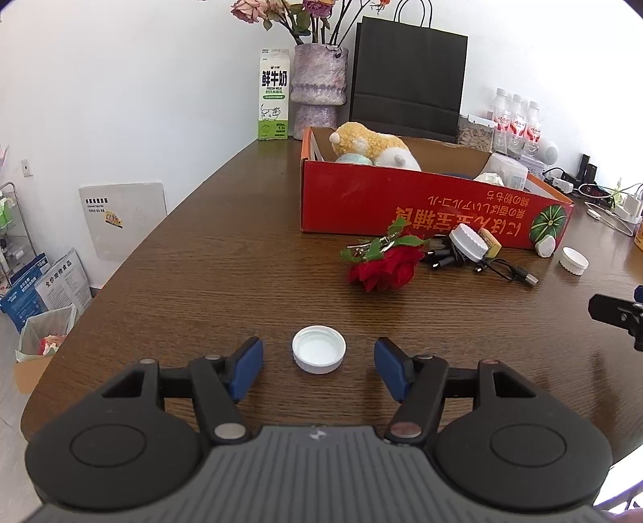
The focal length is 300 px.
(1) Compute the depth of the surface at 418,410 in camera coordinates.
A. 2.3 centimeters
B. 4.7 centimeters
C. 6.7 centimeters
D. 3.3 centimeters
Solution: C
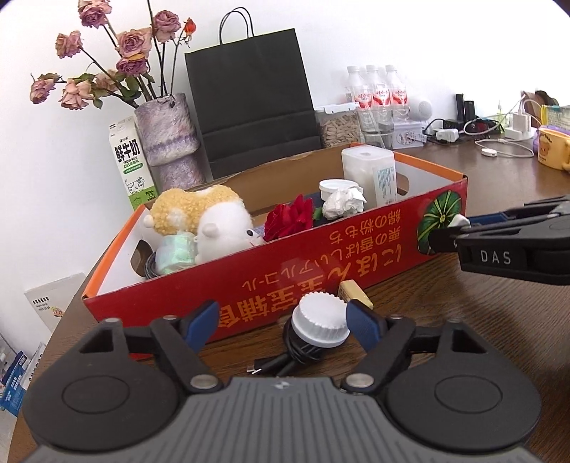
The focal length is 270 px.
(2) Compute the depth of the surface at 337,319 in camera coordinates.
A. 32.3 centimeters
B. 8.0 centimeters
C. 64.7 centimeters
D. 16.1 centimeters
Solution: D
